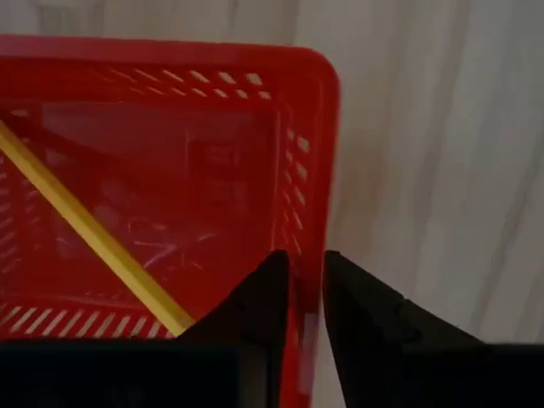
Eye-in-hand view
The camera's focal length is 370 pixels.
The camera is separated from pixel (374, 93) by 12.7 cm.
Pixel (315, 17) and pixel (44, 263) differ in depth, and the closer of them is pixel (315, 17).
Seen from the camera, pixel (164, 90) lies at a depth of 11.6 cm.
Along the camera's viewing axis, pixel (110, 200) is 14.2 cm out.
From the camera's viewpoint, the farther of pixel (234, 100) and pixel (34, 241) is pixel (34, 241).
